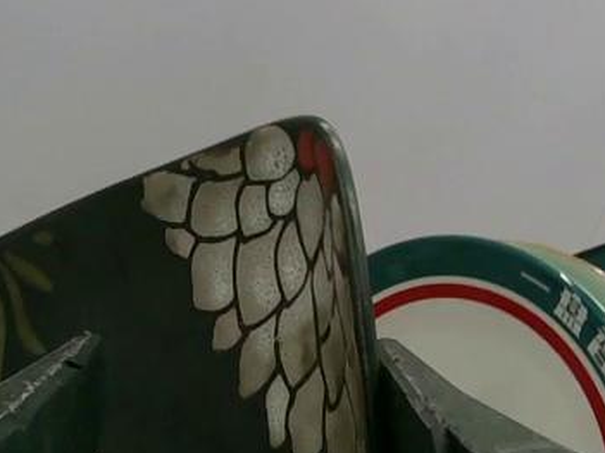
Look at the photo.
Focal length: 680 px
the spot at (92, 355) camera range ... 5 inches
Distance (the spot at (164, 431), the spot at (595, 288)) ... 6 inches
measured distance the spot at (407, 407) to the spot at (195, 262) ... 3 inches
sensor-to-spot at (595, 288) distance ... 10 inches
depth difference (the spot at (195, 262) farther than the spot at (407, 407)) ... 2 inches
the spot at (164, 431) depth from viewpoint ... 6 inches
the spot at (92, 2) distance from the spot at (92, 355) ... 10 inches
